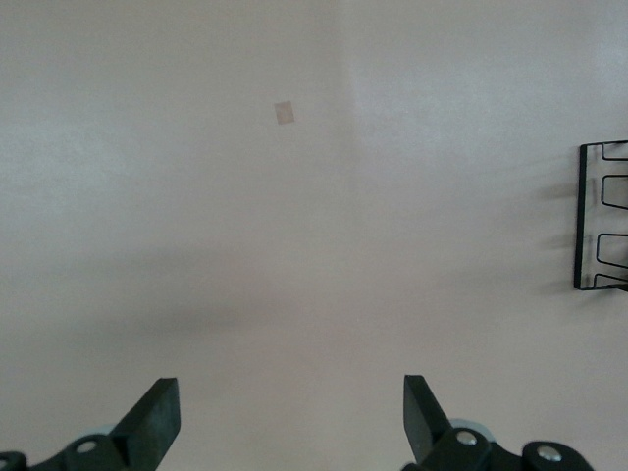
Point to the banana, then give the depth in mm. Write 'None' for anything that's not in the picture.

None

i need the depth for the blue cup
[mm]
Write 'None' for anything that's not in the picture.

None

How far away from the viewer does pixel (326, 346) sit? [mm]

603

